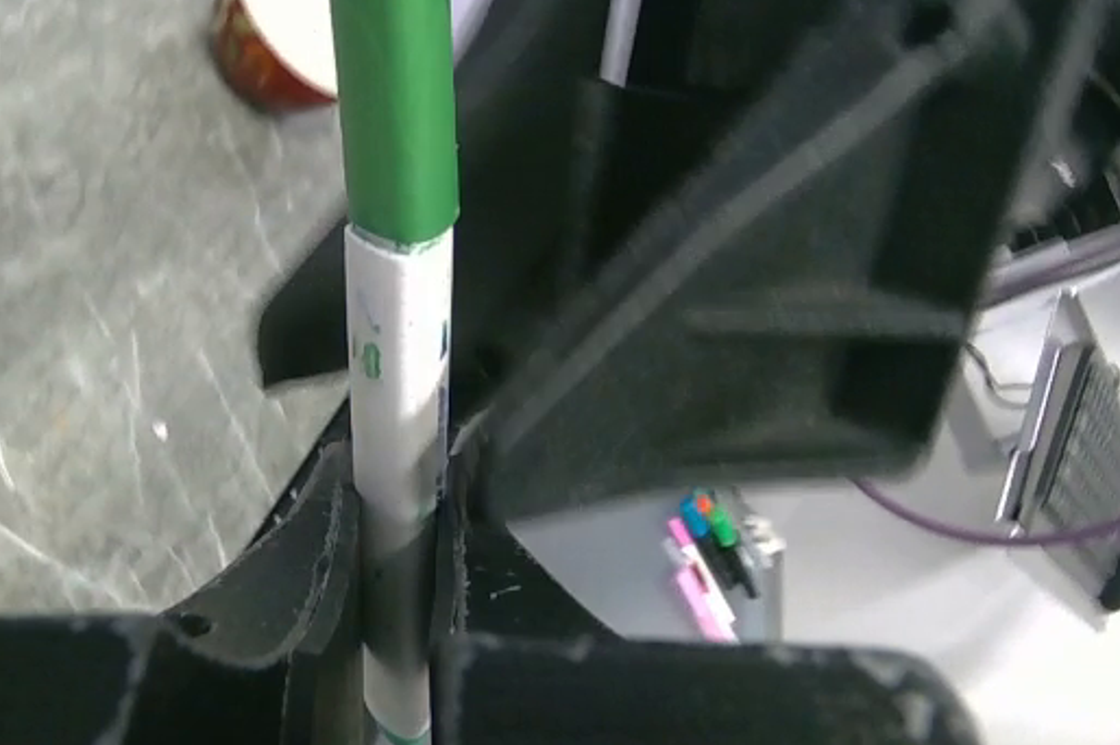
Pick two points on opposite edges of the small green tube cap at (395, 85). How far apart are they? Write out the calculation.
Real span ≈ 1.2 cm
Edge pixels: (338, 88), (451, 83)
Apparent span = sqrt((451 - 338)^2 + (88 - 83)^2) = 113 px
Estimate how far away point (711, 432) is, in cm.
11.7
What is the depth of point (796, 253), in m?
0.114
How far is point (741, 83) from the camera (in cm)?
14.7
